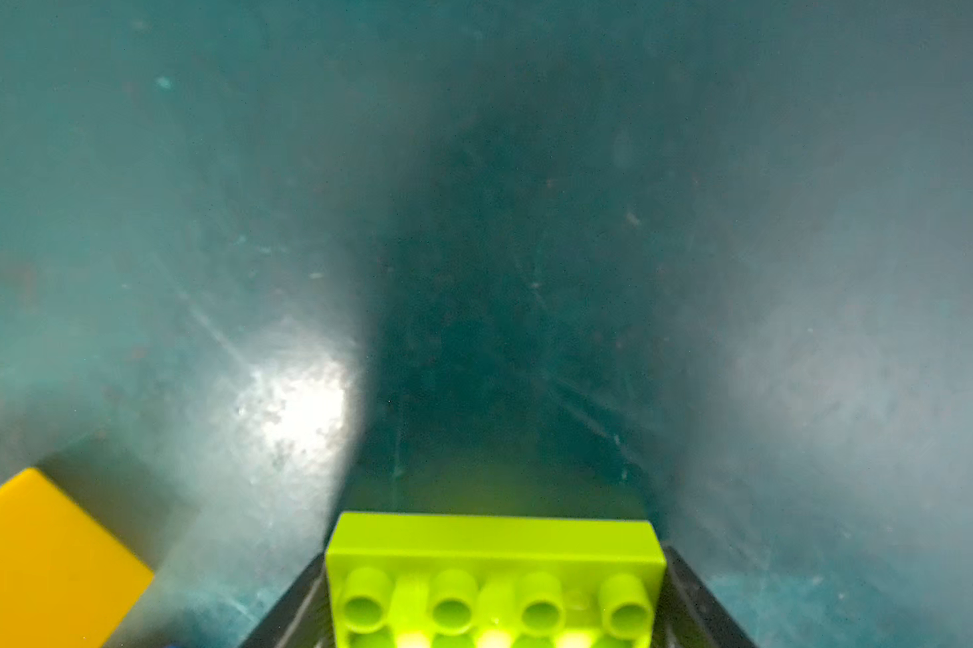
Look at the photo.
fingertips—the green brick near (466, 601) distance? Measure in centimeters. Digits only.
1.9

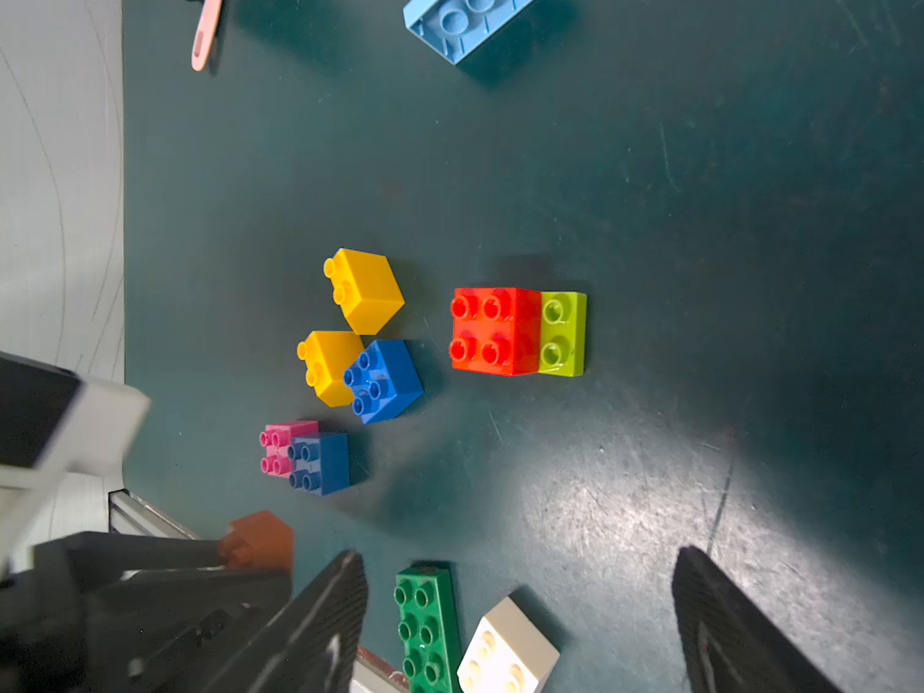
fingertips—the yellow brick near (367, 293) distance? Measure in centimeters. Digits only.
16.3

